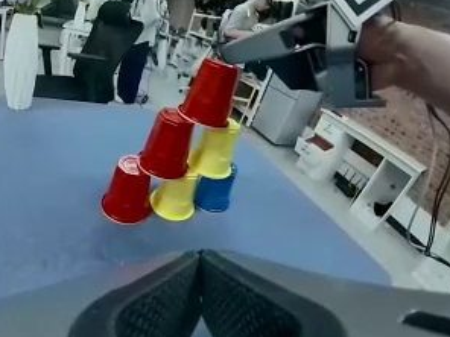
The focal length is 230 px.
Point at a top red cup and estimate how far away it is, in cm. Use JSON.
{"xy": [213, 91], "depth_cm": 27.8}
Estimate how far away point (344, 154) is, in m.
2.464
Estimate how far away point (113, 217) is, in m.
0.300
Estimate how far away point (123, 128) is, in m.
0.543
